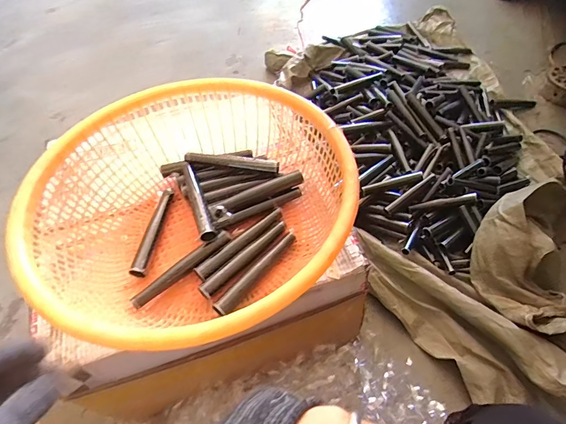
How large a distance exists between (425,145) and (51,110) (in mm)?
1141

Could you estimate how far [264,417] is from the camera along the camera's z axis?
28.2 centimetres

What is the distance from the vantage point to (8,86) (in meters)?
1.352

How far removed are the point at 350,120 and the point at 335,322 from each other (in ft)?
1.788

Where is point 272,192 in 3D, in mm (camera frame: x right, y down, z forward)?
(-15, -30, 579)

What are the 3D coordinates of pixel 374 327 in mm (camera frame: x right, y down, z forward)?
(188, 236, 766)

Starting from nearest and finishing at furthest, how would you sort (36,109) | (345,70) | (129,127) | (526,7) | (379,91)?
(129,127) < (379,91) < (345,70) < (36,109) < (526,7)

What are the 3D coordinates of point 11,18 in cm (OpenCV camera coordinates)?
(-103.6, -74.5, 157.3)

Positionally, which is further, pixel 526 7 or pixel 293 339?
pixel 526 7

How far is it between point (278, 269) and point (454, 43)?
1125 millimetres

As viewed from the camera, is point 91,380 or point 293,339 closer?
point 91,380

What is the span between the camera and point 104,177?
0.601 metres

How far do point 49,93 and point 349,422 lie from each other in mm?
1425

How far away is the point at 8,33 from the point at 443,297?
175.4cm

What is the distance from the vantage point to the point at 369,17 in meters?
1.331

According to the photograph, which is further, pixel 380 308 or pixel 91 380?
pixel 380 308

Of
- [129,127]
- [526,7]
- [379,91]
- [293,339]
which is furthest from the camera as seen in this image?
[526,7]

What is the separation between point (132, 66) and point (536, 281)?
1363mm

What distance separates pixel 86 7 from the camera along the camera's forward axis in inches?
63.54

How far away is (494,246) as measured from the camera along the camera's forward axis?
0.742 m

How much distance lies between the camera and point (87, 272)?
525mm

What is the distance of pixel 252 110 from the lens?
0.613 metres

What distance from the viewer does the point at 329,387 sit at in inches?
25.53
